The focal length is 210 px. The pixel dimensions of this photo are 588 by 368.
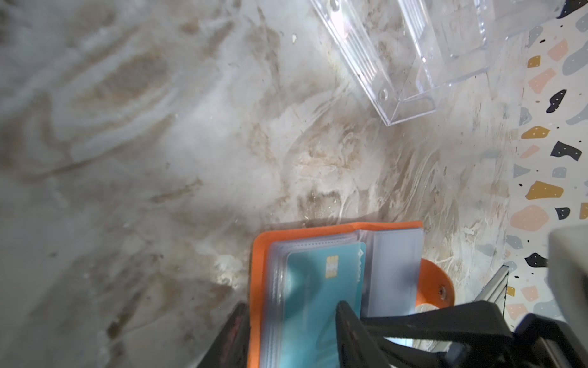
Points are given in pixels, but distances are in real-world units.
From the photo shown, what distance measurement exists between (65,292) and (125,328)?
0.071 feet

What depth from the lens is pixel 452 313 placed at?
11.7 centimetres

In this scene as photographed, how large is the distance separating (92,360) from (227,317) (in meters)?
0.04

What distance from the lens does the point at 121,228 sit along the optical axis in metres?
0.07

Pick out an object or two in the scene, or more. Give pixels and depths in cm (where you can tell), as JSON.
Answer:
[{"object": "transparent acrylic rack", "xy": [420, 61]}, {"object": "teal credit card", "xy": [318, 292], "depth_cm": 10.9}]

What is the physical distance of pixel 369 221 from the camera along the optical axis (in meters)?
0.15

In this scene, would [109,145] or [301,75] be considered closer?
[109,145]

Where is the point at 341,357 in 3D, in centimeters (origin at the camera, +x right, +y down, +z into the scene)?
(1.9, 6.5, 8.2)

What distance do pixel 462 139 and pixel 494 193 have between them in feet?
0.67

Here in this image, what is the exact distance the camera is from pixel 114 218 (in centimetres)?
7.0

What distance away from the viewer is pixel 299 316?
0.10 m

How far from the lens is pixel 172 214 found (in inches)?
3.13

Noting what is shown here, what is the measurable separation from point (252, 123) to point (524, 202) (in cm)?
69.8

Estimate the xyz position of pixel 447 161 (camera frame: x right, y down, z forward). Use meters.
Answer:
(0.168, -0.023, 0.237)

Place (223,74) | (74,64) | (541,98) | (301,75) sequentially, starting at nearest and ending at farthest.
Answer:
(74,64)
(223,74)
(301,75)
(541,98)

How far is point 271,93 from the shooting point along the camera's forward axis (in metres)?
0.10

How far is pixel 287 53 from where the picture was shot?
0.11 metres

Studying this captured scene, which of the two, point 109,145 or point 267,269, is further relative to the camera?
point 267,269
